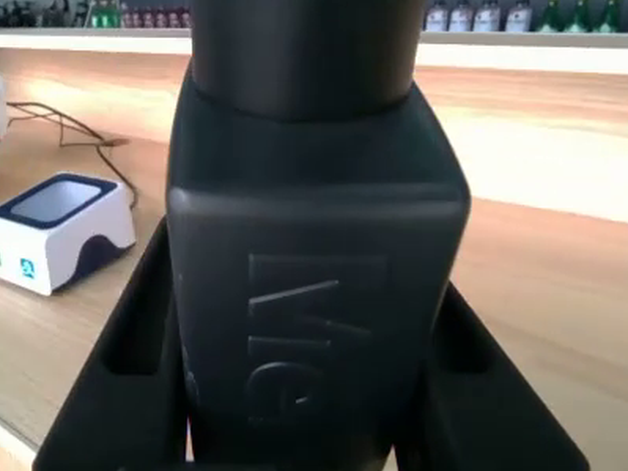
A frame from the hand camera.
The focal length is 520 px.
- I need the actual distance from pixel (142, 380) to pixel (268, 230), not the on-screen one. Give it in inches.
= 1.3
- Estimate the camera's range to pixel (268, 230). Give it in inches.
= 2.5
- What's the 3D distance pixel (112, 459) to pixel (331, 312)? Give it in inches.
= 1.4
